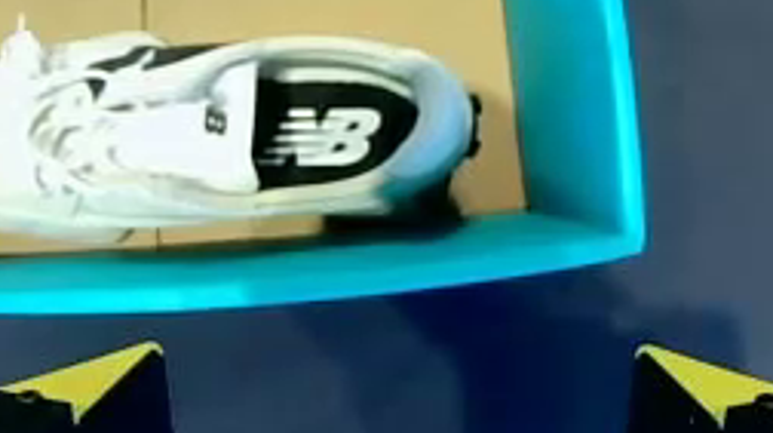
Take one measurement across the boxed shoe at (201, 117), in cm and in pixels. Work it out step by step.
Real size ≈ 7.6 cm
Endpoints: (198, 226), (203, 45)
Size in pixels = sqrt((203 - 198)^2 + (226 - 45)^2) = 181 px
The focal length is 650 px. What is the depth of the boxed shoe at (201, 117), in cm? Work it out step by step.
Depth = focal length * real size / size in pixels = 650 * 7.6 / 181 = 27.3 cm
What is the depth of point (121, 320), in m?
0.342
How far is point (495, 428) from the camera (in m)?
0.355
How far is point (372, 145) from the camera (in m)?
0.311
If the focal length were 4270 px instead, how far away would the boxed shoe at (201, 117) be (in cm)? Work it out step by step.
Depth = focal length * real size / size in pixels = 4270 * 7.6 / 181 = 179.3 cm
